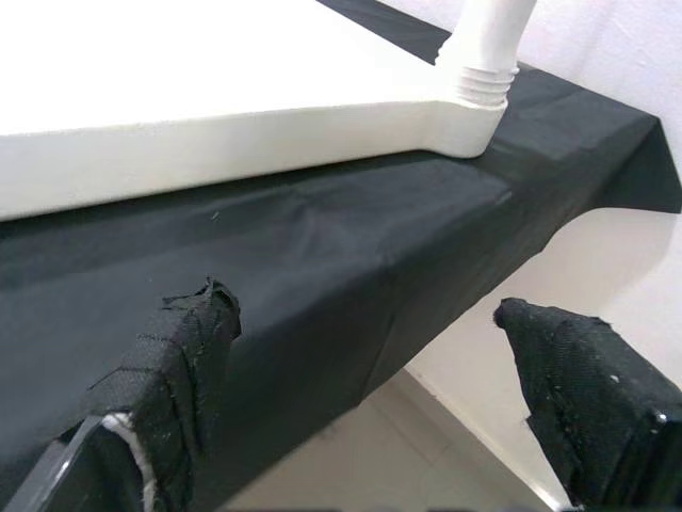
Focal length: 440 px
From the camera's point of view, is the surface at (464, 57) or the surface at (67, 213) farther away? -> It's the surface at (464, 57).
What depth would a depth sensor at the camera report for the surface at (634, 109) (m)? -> I'd say 0.499 m.
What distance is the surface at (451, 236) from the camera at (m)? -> It's about 0.255 m away.
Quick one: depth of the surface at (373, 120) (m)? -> I'd say 0.272 m.
